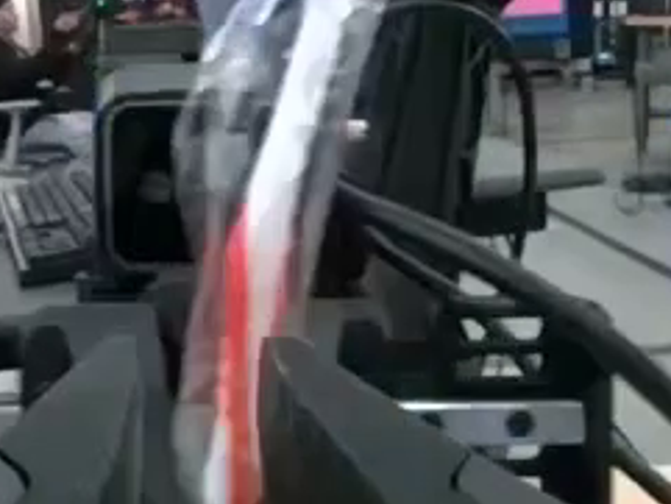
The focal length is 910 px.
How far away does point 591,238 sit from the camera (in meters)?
4.14

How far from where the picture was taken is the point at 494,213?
903mm

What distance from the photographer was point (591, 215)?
4.47 metres

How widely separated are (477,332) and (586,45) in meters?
0.54

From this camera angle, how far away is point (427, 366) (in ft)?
0.70

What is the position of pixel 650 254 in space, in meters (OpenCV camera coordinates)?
(1.172, 0.005, 3.895)

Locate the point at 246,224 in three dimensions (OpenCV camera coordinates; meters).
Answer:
(-0.012, -0.004, 0.119)

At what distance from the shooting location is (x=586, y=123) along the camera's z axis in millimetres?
5586

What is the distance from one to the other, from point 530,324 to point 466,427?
1.21 inches

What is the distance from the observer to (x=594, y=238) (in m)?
4.14

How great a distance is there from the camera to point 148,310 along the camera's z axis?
19.1 cm

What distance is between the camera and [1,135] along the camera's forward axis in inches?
166.60

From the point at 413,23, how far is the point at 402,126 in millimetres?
42

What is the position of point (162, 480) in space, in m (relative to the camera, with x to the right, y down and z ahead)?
(-0.025, 0.033, 0.129)

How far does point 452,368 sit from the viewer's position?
0.705ft
